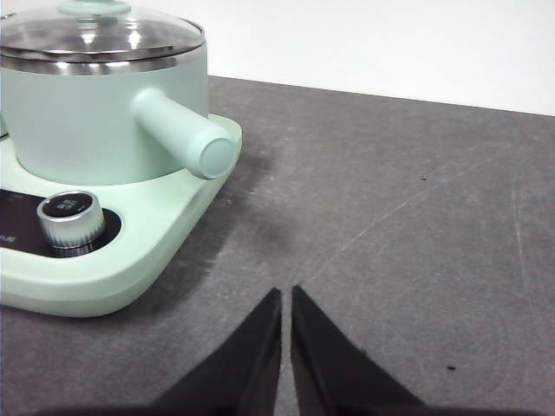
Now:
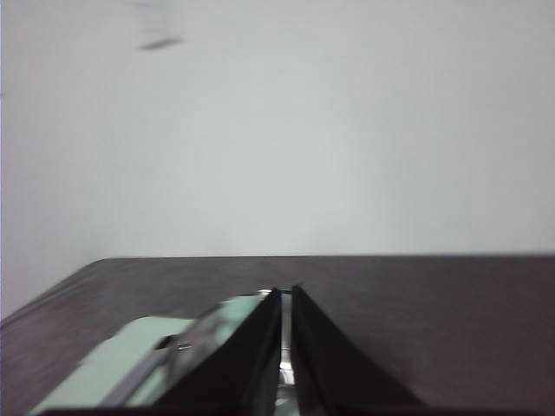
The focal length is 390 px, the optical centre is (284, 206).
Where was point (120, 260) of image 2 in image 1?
out of view
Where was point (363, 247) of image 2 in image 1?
[246, 69]
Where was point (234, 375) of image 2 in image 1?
on the gripper
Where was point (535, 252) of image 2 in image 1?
[404, 97]
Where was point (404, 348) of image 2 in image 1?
[270, 140]
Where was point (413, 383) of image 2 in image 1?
[273, 161]
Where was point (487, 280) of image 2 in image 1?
[359, 107]
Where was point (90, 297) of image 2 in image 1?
out of view
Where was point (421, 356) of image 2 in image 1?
[285, 146]
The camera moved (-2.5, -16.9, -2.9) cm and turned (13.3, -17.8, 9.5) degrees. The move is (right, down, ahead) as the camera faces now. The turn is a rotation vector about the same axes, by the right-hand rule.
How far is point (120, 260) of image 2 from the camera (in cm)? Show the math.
In image 1: out of view, so can't triangulate
Depth by eye ≈ 105.2 cm
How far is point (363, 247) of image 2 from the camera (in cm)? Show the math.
In image 1: (246, 69)
Lens distortion: small
With the camera's turn undone = (246, 69) rotated by (-13.3, 17.8, -9.5) degrees = (353, 162)
Parallax in y = 162 − 247 = -85 px
Pixels from centre = 162 − 206 = -44 px
Depth = (focal length × move down − pixels from centre × move ahead) ÷ parallax = (390 × (-16.9) − (-44) × (-2.9)) ÷ (-85) = (-6591 − 127.6) ÷ (-85) = -6718.6 ÷ (-85) = 79.0 cm
